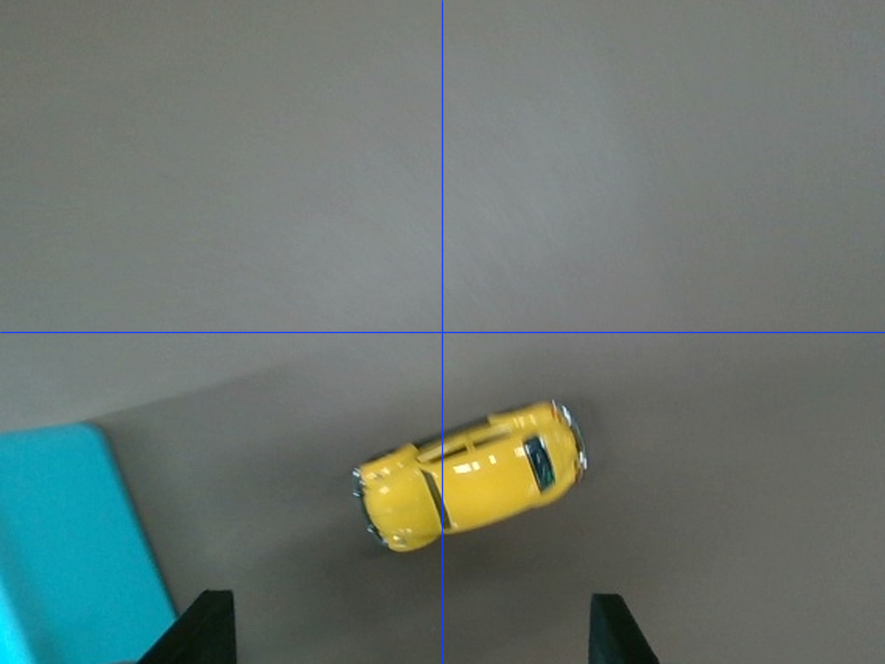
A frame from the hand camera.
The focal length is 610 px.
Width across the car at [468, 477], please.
5 cm
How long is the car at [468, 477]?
11 cm
